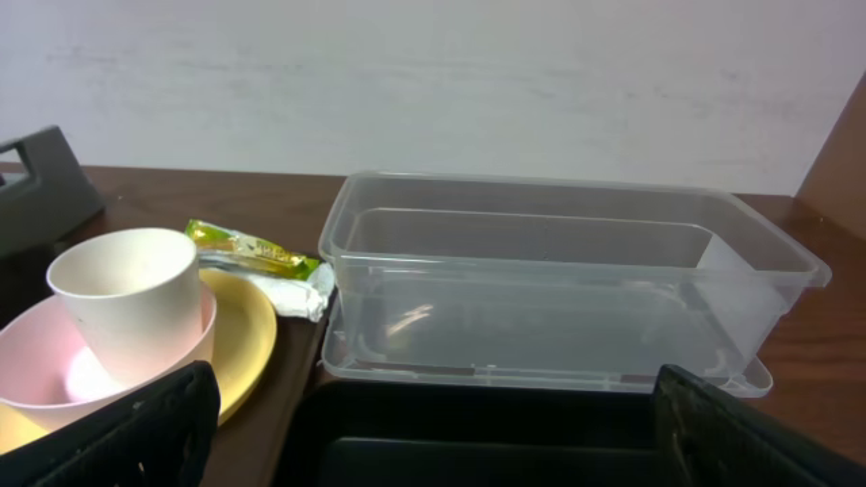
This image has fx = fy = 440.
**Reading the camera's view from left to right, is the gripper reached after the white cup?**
yes

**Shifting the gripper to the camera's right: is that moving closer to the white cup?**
no

